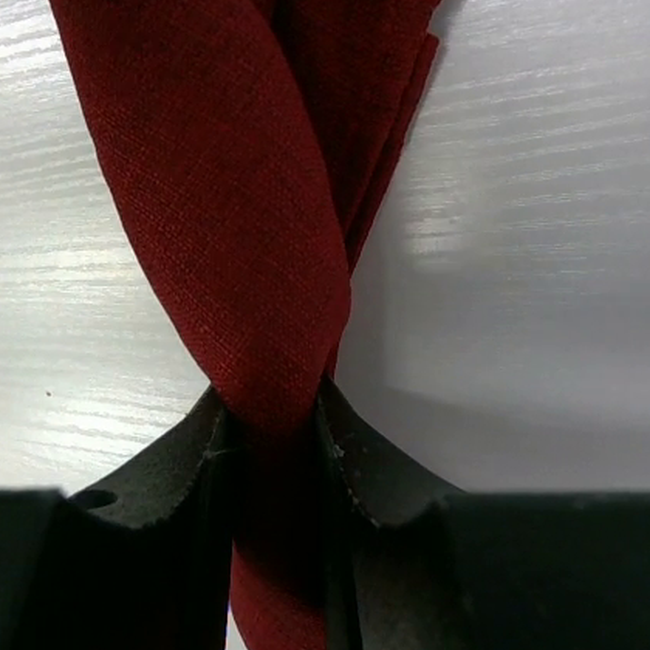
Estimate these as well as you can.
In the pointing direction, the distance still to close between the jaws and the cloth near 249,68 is 1.0 inches.
